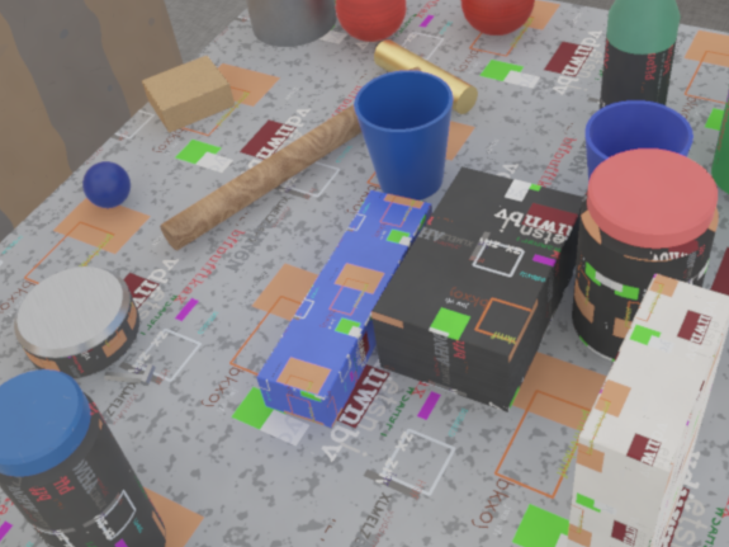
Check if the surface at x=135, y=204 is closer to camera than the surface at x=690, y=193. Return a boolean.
False
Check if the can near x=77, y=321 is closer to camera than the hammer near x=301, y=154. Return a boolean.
True
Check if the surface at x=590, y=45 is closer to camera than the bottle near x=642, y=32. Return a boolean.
False
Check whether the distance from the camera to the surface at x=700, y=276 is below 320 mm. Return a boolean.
False
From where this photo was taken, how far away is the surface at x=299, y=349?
Approx. 613 mm.
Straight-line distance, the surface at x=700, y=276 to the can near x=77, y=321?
Approx. 421 mm.
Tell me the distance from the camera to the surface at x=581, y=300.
Approx. 604 mm.
